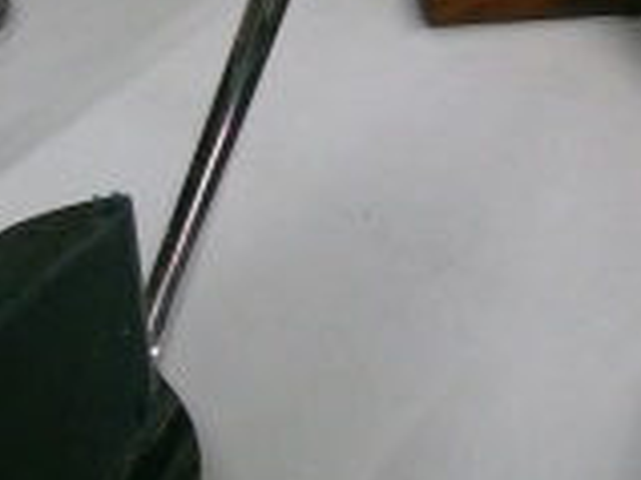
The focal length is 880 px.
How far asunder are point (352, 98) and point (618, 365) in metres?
0.080

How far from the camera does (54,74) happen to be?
195 millimetres

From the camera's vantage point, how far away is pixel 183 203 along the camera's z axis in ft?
0.567

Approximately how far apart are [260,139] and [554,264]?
0.065 m

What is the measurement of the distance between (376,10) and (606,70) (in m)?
0.056

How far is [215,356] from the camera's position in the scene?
15.4 cm

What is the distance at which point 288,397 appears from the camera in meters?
0.149

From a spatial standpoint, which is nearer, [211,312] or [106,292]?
[106,292]

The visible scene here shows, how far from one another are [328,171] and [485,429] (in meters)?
0.061

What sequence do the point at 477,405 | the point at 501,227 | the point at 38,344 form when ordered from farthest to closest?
1. the point at 501,227
2. the point at 477,405
3. the point at 38,344

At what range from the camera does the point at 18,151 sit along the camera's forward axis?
0.183 meters

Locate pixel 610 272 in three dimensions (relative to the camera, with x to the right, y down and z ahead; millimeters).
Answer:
(55, 6, 161)

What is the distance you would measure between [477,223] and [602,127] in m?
0.040

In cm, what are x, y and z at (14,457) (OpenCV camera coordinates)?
(-2.2, 1.6, 7.1)

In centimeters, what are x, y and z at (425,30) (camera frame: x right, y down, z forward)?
(2.5, -4.9, 20.2)

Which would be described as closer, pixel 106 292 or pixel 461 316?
pixel 106 292

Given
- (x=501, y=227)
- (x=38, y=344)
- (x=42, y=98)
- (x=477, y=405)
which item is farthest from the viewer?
(x=42, y=98)

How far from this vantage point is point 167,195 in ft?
0.574

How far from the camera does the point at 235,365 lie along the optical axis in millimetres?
153

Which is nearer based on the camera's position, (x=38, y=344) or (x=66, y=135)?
(x=38, y=344)

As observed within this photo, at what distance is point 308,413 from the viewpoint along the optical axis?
14.7 centimetres

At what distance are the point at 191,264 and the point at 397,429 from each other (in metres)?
0.049

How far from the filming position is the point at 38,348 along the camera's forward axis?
0.073 m
